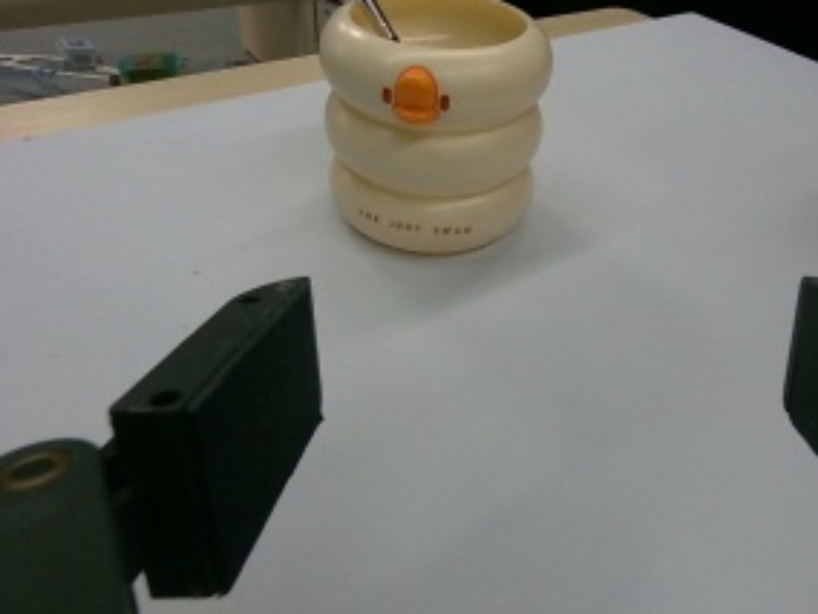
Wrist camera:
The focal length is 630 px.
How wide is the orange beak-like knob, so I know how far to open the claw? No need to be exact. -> 2 cm
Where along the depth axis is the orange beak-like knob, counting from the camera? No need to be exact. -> 24 cm
